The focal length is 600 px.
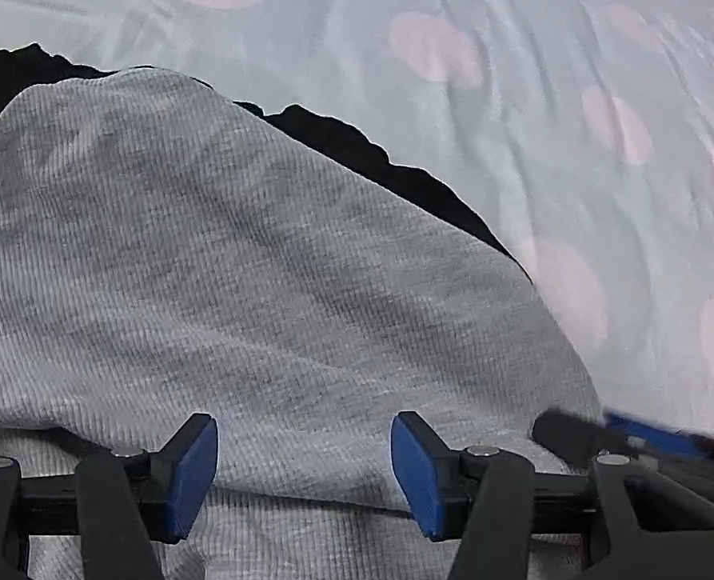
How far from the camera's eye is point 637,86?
43.4 cm

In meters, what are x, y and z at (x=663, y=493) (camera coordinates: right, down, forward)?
(0.051, 0.033, 0.086)

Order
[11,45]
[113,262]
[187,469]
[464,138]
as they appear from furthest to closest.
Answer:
[464,138], [11,45], [113,262], [187,469]

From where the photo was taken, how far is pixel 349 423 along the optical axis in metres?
0.204

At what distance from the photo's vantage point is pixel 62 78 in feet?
0.743

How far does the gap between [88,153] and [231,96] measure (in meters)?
0.099

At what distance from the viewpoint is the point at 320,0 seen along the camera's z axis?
343 mm

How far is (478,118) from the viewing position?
33.8 cm

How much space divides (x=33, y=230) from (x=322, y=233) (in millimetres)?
111

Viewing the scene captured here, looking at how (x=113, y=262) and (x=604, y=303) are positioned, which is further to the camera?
(x=604, y=303)

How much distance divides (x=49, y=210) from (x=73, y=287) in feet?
0.104

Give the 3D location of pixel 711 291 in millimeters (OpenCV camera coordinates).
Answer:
(239, 1, 351)

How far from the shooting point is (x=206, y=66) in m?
0.289

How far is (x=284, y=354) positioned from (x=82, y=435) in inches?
2.98

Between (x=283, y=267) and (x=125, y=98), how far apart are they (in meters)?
0.092

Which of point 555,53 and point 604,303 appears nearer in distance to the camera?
point 604,303

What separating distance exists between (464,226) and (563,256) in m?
0.071

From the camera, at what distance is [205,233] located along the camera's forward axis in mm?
217

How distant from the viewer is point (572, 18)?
449mm

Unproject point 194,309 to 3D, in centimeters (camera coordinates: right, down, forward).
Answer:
(-5.9, 0.7, 21.3)

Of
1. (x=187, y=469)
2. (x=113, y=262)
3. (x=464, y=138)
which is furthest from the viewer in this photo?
(x=464, y=138)

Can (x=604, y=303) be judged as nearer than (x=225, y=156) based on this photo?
No

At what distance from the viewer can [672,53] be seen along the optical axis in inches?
19.60
